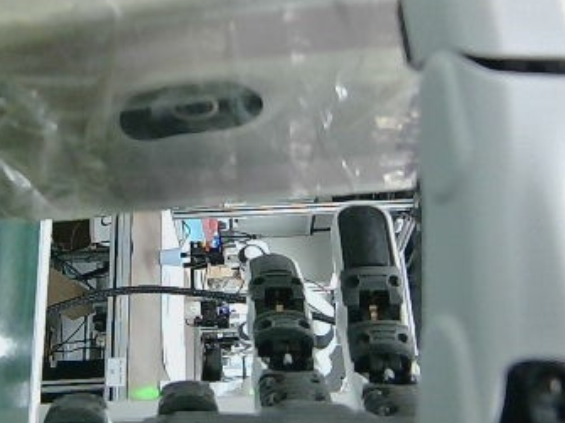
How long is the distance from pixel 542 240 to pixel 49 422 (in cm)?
12.2

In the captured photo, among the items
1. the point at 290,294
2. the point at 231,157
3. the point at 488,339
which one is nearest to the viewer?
the point at 488,339

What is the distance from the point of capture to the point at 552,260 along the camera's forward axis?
0.238 feet

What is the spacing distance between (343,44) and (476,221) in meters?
0.051

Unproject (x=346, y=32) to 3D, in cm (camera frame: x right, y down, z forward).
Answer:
(0.9, -2.6, 11.5)

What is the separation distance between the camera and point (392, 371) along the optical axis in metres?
0.204

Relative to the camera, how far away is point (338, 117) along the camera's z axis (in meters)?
0.140

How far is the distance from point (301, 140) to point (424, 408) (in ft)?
0.255

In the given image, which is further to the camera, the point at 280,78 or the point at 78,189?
the point at 78,189

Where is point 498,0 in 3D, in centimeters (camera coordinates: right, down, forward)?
(2.1, -2.1, 7.9)

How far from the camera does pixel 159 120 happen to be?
0.446 feet

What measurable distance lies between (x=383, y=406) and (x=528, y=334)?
0.115 meters

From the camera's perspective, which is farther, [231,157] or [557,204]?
[231,157]

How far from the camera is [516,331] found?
7.2 cm

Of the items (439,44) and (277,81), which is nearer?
(439,44)

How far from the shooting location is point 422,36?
3.34 inches

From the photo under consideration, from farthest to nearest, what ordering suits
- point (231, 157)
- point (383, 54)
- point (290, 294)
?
point (290, 294) > point (231, 157) > point (383, 54)

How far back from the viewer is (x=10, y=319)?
24.6 cm

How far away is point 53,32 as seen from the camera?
11.2 centimetres

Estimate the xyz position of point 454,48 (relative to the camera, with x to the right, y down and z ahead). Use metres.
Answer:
(0.017, -0.016, 0.080)

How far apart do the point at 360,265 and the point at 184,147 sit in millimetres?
94

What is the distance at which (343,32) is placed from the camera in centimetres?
11.5

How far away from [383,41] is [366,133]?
1.25 inches
